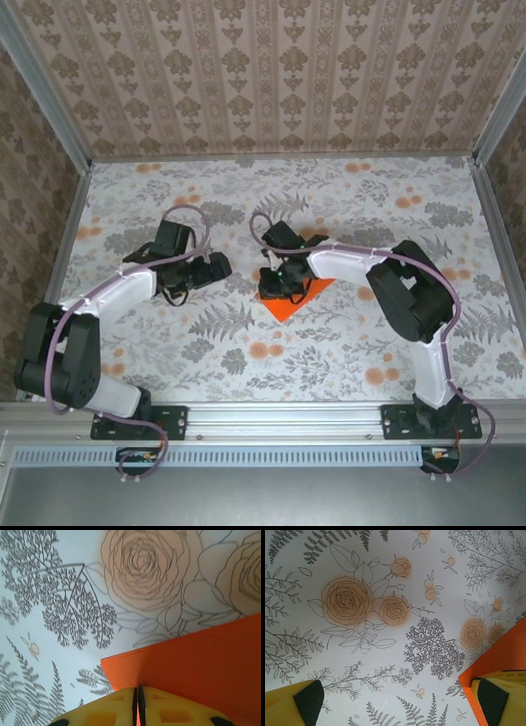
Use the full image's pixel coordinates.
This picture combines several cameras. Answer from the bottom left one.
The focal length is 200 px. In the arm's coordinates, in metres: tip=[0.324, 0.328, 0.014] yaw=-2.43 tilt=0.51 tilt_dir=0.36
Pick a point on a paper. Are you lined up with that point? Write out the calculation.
Paper: pixel (216, 656)
Spot straight below the gripper: (139, 694)
Gap right in the image ≈ 0.032 m
Gap up in the image ≈ 0.026 m
Image right, in the arm's axes = (cos(yaw), sin(yaw)) = (cos(-2.43), sin(-2.43)) = (-0.757, -0.653)
Image up, in the arm's axes = (-sin(yaw), cos(yaw)) = (0.653, -0.757)
Move = gap right × image right + gap up × image up = 0.032 × (-0.757, -0.653) + 0.026 × (0.653, -0.757) = (-0.007, -0.041) m
New position = tip + move = (0.324, 0.328) + (-0.007, -0.041) = (0.317, 0.287) m
Length of the move = √((-0.007)² + (-0.041)²) = 0.042 m
Lined up (within 0.02 m)? 0.042 ≥ 0.02, so no
